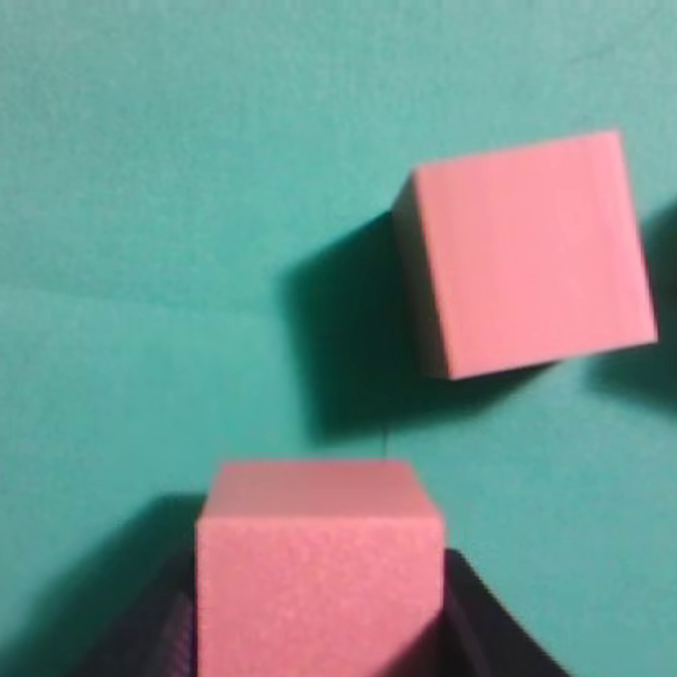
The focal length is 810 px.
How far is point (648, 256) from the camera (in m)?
0.152
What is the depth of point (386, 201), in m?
0.152
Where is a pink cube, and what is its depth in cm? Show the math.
Pixel: (320, 552)
Edge pixels: (198, 607), (440, 607)
Size in pixels = 440 - 198 = 242 px
Real size ≈ 2.9 cm
Distance = focal length · real size / size in pixels = 810 · 2.9 / 242 = 9.7 cm
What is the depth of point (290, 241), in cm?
15.2
